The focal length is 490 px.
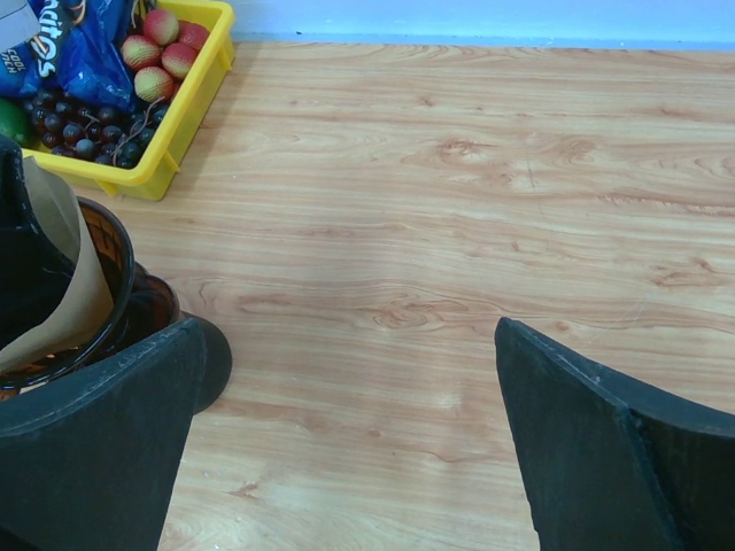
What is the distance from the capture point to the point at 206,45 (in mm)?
515

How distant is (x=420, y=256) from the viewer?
0.464 metres

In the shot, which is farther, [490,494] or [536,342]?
[490,494]

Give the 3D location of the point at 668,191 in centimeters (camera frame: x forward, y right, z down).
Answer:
(47.5, 28.6, -8.0)

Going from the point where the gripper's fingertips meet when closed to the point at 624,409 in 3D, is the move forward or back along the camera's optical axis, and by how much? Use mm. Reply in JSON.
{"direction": "back", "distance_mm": 68}

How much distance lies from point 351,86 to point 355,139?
0.252 feet

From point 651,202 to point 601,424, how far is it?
455 mm

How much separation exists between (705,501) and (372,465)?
13.84 inches

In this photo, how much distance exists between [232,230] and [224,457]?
21.5 cm

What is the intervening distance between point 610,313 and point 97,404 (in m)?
0.428

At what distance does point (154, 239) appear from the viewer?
491 mm

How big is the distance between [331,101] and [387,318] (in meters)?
0.266

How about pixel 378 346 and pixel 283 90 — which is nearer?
pixel 378 346

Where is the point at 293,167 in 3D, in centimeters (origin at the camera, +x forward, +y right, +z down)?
(51.7, -7.9, -11.4)

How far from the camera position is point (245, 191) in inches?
20.04

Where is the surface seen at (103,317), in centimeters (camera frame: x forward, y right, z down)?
(25.8, -14.1, 2.2)

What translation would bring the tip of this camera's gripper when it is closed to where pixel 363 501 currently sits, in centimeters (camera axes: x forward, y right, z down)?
(23.0, 0.8, 15.7)

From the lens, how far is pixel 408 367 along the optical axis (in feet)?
1.381

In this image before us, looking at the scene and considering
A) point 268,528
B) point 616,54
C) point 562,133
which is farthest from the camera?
point 616,54

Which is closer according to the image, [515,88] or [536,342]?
[536,342]

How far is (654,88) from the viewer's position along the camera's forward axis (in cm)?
52.7

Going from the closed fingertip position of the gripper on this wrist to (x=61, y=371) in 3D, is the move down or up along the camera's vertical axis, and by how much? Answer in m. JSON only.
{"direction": "down", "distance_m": 0.032}

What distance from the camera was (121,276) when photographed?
26.7cm

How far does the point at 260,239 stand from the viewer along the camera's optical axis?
0.483 metres

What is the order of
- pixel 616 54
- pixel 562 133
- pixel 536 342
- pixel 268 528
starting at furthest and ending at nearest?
pixel 616 54 > pixel 562 133 > pixel 268 528 > pixel 536 342

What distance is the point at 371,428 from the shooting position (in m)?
0.401

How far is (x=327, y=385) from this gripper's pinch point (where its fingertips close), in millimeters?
281
